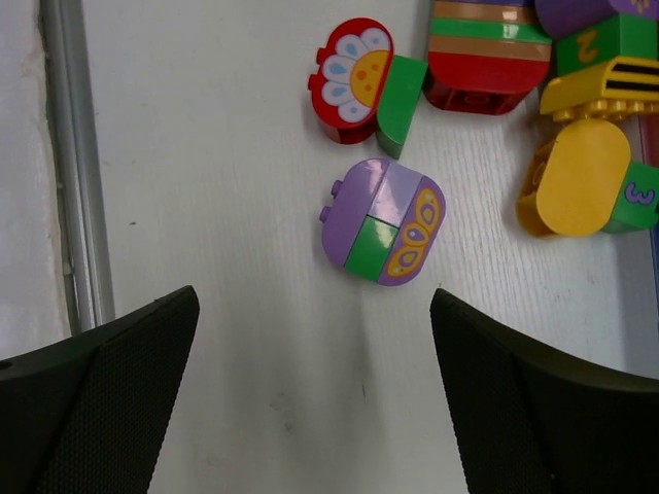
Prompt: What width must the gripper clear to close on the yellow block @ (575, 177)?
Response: approx. 4.9 centimeters

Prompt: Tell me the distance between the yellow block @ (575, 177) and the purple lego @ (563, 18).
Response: approx. 7.9 centimeters

